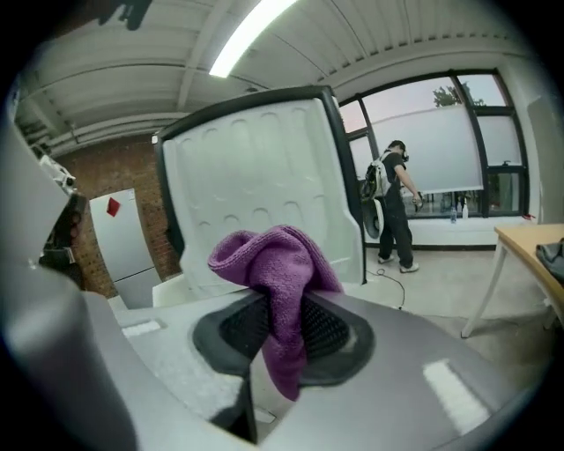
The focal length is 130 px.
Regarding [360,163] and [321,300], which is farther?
[360,163]

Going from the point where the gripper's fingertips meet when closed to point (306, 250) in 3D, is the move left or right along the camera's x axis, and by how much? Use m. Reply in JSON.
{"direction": "right", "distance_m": 0.023}

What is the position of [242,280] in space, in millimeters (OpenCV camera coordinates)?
(-34, 46, 99)

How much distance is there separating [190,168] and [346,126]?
2.504 meters

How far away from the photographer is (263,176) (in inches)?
9.22

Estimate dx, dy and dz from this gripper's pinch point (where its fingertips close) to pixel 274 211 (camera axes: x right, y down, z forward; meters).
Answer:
(-0.013, -0.074, 0.139)

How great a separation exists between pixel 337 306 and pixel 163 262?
2.213 meters

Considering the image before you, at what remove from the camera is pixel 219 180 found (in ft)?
0.762

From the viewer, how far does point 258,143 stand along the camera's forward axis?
0.728 feet

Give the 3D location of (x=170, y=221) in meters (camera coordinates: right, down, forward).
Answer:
(-0.238, -0.003, 0.226)

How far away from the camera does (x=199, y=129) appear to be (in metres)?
0.207

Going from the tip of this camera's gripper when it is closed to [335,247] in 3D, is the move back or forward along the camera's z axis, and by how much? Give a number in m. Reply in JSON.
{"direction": "forward", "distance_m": 0.140}

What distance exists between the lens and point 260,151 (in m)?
0.225

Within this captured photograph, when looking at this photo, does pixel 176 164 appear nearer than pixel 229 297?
No

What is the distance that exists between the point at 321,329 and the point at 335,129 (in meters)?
0.296

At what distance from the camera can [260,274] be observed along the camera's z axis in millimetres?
92

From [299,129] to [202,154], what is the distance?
0.636 ft

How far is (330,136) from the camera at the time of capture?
21.2 cm

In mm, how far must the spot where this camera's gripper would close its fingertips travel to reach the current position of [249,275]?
26

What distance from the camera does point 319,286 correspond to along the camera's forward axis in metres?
0.098

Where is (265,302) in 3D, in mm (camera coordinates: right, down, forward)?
(-14, 56, 85)

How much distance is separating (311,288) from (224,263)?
0.233 ft

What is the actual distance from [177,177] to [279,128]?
0.739 feet

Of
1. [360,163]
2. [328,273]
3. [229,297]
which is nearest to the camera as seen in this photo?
[229,297]

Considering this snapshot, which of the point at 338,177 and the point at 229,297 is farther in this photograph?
the point at 338,177

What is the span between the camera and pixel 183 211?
231 mm

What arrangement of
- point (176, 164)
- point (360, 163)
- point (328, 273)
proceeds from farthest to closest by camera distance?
point (360, 163), point (176, 164), point (328, 273)
